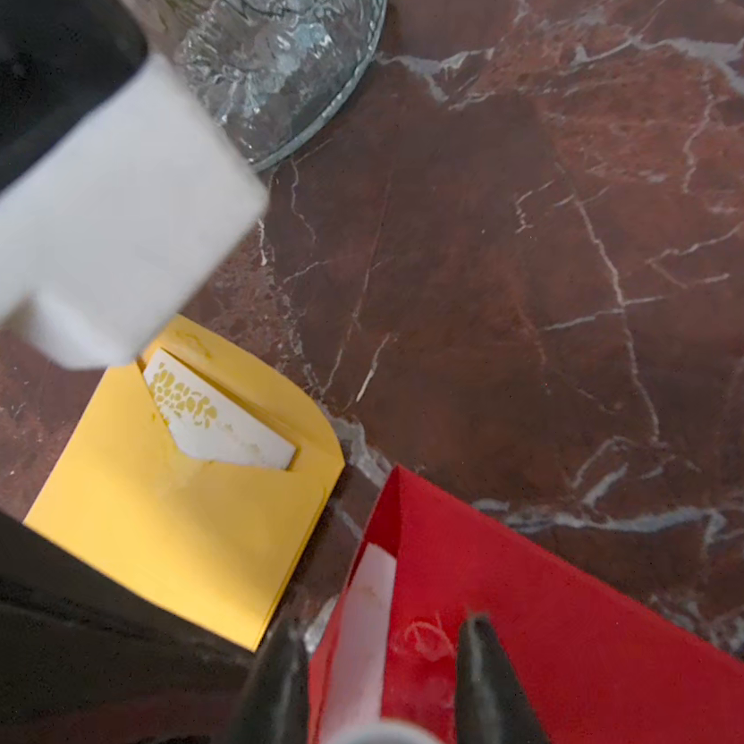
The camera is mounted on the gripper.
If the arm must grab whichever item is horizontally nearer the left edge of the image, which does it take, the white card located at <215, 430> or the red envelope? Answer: the white card
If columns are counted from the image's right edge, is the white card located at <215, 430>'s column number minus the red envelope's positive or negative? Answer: positive
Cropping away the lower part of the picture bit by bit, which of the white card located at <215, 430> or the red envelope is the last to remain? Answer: the white card
